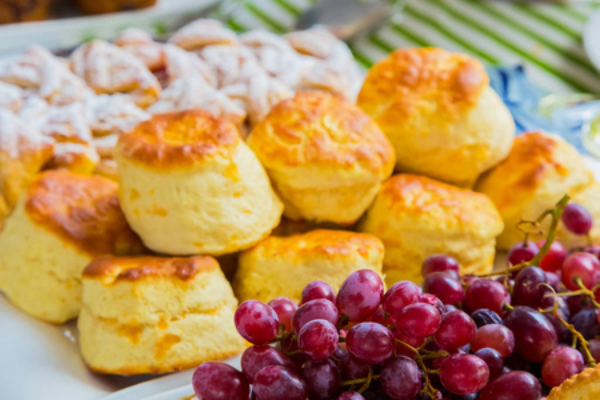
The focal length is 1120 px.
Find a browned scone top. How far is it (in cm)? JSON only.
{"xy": [322, 135], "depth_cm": 48.0}
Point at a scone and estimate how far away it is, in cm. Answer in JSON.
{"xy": [194, 186], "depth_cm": 45.4}
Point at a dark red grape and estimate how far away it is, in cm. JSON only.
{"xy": [531, 334], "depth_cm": 39.7}
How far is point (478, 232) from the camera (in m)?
0.480
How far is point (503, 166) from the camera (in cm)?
52.2
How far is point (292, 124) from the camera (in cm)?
48.4
